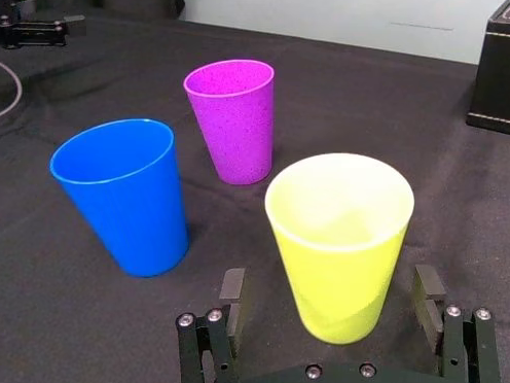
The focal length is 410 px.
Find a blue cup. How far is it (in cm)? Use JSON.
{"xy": [123, 194], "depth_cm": 19.9}
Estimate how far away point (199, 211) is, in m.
0.295
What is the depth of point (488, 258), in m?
0.247
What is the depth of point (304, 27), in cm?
90.1
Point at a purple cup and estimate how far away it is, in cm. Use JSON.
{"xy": [232, 119], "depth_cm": 27.3}
